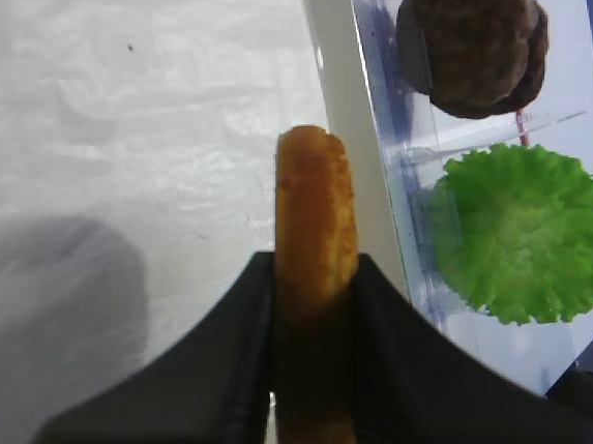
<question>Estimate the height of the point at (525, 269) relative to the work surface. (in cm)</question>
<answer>6.0 centimeters</answer>
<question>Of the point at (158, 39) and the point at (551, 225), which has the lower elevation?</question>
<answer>The point at (158, 39)</answer>
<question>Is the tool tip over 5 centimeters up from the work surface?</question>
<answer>Yes</answer>
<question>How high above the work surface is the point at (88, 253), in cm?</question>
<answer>0.0 centimeters</answer>
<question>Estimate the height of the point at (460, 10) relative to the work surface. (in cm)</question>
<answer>5.9 centimeters</answer>
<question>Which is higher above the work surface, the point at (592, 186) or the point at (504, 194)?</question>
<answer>The point at (592, 186)</answer>
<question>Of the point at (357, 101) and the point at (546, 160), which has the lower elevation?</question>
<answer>The point at (357, 101)</answer>
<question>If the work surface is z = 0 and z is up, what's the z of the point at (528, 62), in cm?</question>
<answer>8.6 centimeters</answer>
